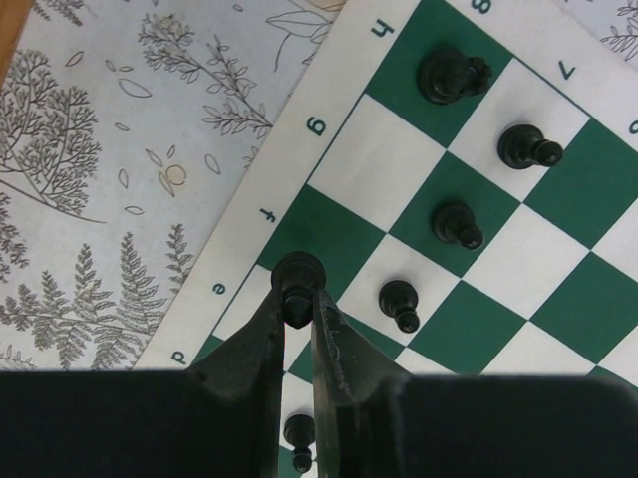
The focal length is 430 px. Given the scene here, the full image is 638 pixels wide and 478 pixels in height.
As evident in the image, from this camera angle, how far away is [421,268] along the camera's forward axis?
172mm

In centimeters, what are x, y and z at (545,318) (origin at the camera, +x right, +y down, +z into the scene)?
(9.5, 3.3, 18.3)

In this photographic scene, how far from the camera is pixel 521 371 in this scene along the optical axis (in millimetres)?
192

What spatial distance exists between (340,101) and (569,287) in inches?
4.74

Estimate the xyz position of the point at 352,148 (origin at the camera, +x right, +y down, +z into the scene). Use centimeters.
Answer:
(1.2, -3.2, 15.5)

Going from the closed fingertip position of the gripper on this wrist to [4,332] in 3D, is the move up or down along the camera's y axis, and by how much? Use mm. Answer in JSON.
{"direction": "down", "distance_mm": 19}

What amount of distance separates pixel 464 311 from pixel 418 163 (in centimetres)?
6.6

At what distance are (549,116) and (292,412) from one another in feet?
0.520

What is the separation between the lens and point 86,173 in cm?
15.3

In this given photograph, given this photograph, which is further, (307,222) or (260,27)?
(307,222)

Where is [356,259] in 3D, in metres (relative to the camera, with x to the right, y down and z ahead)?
(0.014, 0.008, 0.170)

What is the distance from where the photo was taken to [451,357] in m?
0.187

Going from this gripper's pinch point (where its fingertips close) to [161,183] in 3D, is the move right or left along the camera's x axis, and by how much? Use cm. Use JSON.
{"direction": "left", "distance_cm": 5.1}

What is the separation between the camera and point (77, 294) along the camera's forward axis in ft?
0.553

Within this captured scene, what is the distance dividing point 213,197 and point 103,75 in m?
0.055

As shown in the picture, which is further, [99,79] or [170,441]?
[99,79]

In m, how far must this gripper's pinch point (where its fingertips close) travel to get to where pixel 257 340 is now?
0.055

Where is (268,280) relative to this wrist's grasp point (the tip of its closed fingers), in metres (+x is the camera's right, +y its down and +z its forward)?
(-0.013, -0.004, 0.021)

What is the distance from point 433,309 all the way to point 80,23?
16.5 centimetres

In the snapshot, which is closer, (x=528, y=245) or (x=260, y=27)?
(x=260, y=27)

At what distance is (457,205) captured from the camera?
6.34 inches

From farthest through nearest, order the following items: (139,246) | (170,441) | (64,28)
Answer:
(139,246) → (64,28) → (170,441)

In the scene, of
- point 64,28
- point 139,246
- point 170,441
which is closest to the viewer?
point 170,441

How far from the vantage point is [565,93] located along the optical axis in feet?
0.503

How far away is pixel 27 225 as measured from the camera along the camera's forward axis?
15.8cm

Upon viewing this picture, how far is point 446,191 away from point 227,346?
10.5cm

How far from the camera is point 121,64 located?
142mm
